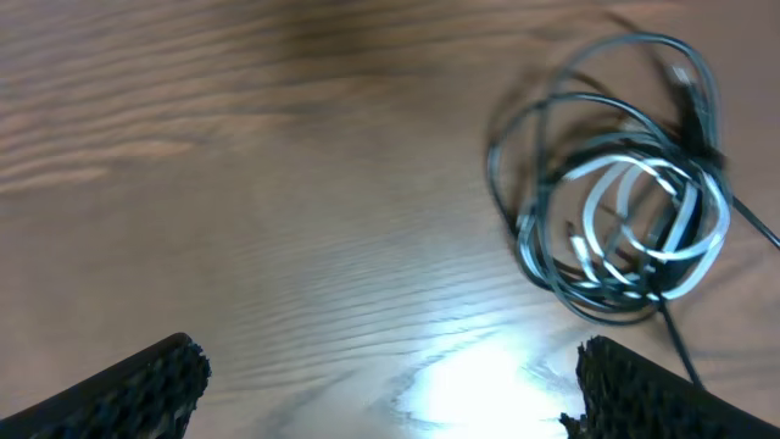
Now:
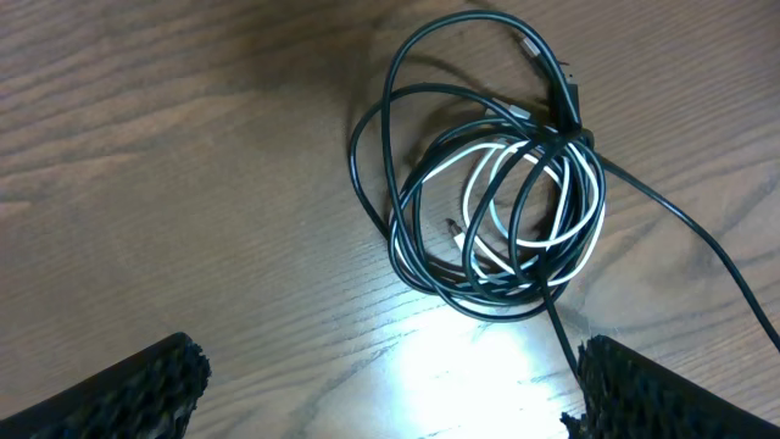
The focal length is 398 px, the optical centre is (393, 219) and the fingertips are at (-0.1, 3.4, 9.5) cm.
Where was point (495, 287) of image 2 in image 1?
[607, 291]
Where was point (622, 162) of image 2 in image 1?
[738, 194]
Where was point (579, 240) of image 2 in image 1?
[694, 259]
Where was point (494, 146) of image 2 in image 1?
[627, 159]
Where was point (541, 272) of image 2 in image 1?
[658, 284]
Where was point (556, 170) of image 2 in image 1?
[678, 190]
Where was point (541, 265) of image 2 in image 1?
[656, 276]
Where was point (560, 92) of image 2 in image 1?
[694, 119]
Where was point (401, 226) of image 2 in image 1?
[538, 218]
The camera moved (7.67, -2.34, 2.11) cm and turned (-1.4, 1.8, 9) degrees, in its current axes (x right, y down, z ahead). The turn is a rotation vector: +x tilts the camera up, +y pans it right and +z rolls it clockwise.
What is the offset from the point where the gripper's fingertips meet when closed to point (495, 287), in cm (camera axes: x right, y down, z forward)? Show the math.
Match in image 1: (607, 291)
Lens distortion: small
With the camera's turn undone = (607, 291) rotated by (1.4, -1.8, -9) degrees = (598, 247)
Shift in x = 598 − 495 = 103 px
Pixels from centre = 598 − 393 = 205 px
Depth = (focal length × move right − pixels from centre × move ahead) / shift = (398 × 7.67 − 205 × 2.11) / 103 = (3052.66 − 432.55) / 103 = 2620.11 / 103 = 25.4 cm
Right of the camera = (x − centre x) × depth / focal length = (495 − 393) × 25.4 / 398 = 6.5 cm
Down from the camera = (y − centre y) × depth / focal length = (287 − 219) × 25.4 / 398 = 4.3 cm
From the fingertips = (right, down, depth) − fingertips = (6.5, 4.3, 25.4) − (-0.1, 3.4, 9.5) = (6.6, 0.9, 15.9) cm
Would closing now pinch that exact spot? no
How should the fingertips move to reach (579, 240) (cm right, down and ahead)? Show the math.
Match in image 1: (694, 259)
Lens distortion: small
With the camera's turn undone = (694, 259) rotated by (1.4, -1.8, -9) degrees = (676, 203)
Shift in x = 676 − 579 = 97 px
Pixels from centre = 676 − 393 = 283 px
Depth = (focal length × move right − pixels from centre × move ahead) / shift = (398 × 7.67 − 283 × 2.11) / 97 = (3052.66 − 597.13) / 97 = 2455.53 / 97 = 25.3 cm
Right of the camera ≈ 12.0 cm
Down from the camera ≈ 1.4 cm
From the fingertips = (right, down, depth) − fingertips = (12.0, 1.4, 25.3) − (-0.1, 3.4, 9.5) = (12.1, -2.0, 15.8) cm
Would closing now pinch that exact spot? no
